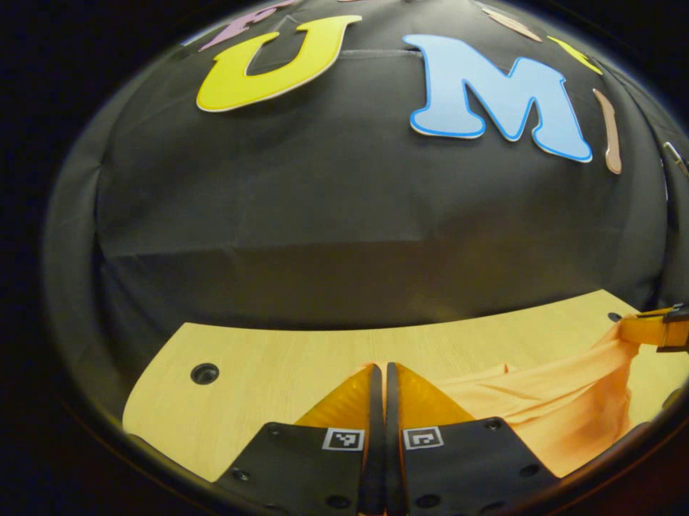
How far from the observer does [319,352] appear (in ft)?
1.12

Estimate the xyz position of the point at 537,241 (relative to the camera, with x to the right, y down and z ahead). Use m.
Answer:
(0.353, -0.040, 0.313)

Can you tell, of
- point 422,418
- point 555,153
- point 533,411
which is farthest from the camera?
point 555,153

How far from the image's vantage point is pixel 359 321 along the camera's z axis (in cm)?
38.6

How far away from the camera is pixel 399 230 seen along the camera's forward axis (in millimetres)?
321

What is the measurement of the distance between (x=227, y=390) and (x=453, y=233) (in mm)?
438

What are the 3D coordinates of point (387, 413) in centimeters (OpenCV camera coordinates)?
(1.5, 7.7, 7.7)

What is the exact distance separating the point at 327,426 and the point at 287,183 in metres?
0.32

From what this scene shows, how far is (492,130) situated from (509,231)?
0.20m

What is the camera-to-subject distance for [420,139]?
0.889 ft

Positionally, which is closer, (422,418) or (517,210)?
(422,418)

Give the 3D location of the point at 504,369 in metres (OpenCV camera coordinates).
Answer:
(0.229, 0.191, 0.241)

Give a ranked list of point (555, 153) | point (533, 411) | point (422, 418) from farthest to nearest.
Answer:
point (555, 153)
point (533, 411)
point (422, 418)

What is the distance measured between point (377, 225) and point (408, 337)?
22.0 centimetres

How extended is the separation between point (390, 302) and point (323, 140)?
30.6 cm

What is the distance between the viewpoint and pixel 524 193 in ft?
0.93

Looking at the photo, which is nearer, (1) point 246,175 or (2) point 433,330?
(1) point 246,175

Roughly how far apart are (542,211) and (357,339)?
1.401ft

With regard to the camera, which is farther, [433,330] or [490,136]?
[433,330]

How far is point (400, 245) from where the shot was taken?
0.33 m

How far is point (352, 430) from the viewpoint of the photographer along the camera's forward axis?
6.2 cm

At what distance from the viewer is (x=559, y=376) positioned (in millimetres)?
179

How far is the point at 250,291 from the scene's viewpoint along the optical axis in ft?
1.22
